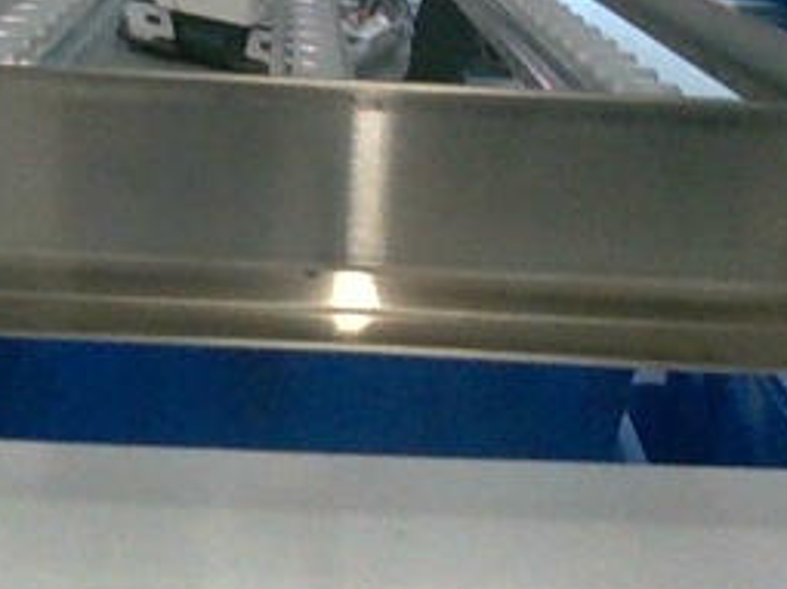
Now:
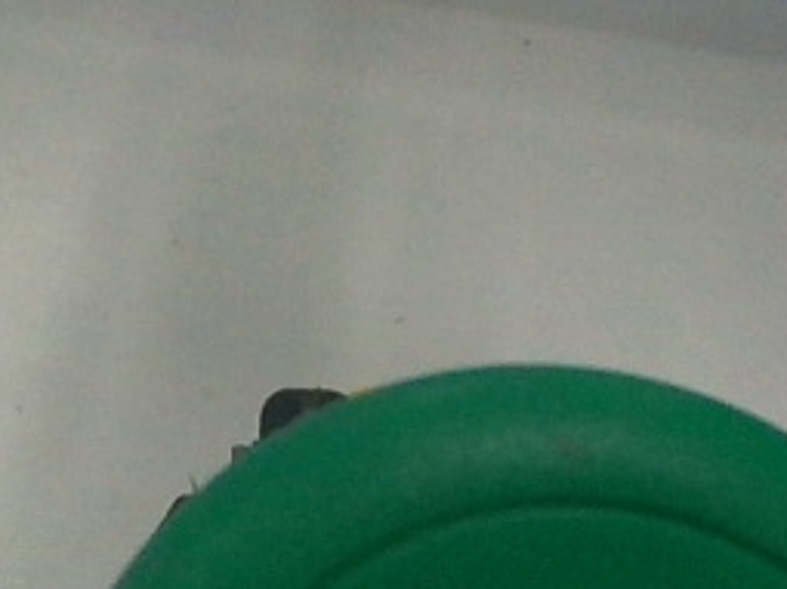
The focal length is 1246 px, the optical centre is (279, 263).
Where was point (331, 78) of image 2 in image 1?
[247, 584]
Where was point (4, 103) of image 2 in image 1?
out of view
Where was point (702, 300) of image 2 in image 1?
out of view
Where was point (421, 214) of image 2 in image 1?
out of view
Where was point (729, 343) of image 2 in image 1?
out of view
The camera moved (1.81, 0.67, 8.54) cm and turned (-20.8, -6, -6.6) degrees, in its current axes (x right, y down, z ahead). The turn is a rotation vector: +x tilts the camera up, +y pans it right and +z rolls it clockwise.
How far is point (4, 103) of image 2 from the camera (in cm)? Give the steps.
Same point in image 1: out of view, so can't triangulate
Depth by eye ≈ 37.3 cm
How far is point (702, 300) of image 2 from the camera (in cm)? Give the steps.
Same point in image 1: out of view, so can't triangulate
Depth by eye ≈ 34.3 cm
